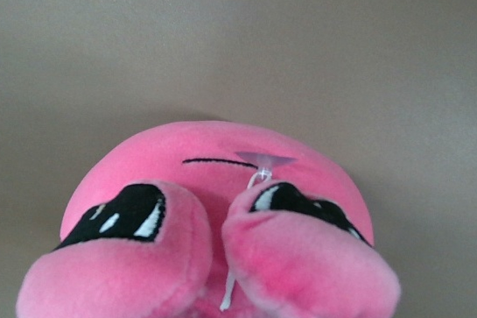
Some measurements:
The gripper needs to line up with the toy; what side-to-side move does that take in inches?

left by 0.2 inches

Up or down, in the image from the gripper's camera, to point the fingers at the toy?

up

